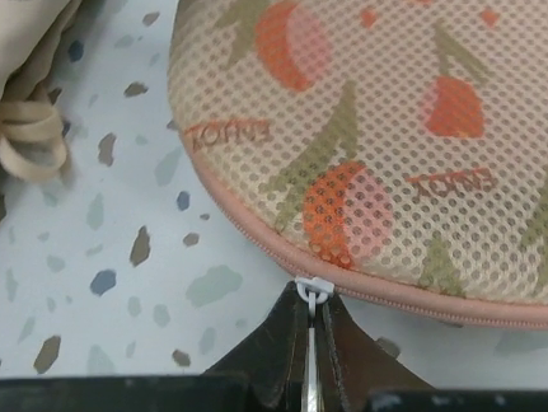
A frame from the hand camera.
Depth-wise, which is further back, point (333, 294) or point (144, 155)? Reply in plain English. Point (144, 155) is the more distant one.
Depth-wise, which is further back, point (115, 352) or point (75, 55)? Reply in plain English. Point (75, 55) is the more distant one.
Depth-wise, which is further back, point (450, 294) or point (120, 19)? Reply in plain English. Point (120, 19) is the more distant one.
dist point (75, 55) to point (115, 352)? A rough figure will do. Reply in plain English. I'd say 18 centimeters.
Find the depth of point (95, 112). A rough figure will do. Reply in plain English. I'd estimate 29 centimeters.
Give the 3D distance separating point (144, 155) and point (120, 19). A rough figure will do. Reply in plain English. I get 9 centimeters.
